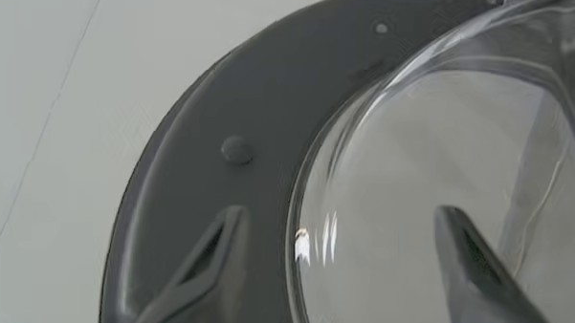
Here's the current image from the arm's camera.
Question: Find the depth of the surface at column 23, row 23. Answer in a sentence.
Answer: Seen from the camera, the surface at column 23, row 23 lies at a depth of 104.2 cm.

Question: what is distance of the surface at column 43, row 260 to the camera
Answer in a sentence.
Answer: The distance between the lens and the surface at column 43, row 260 is 98.9 cm.

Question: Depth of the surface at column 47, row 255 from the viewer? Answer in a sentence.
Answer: From where the picture was taken, the surface at column 47, row 255 is about 98.9 cm away.

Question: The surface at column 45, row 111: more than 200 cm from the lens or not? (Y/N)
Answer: N.

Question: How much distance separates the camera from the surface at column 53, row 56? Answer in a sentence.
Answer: The camera's distance to the surface at column 53, row 56 comes out to 103.6 cm.

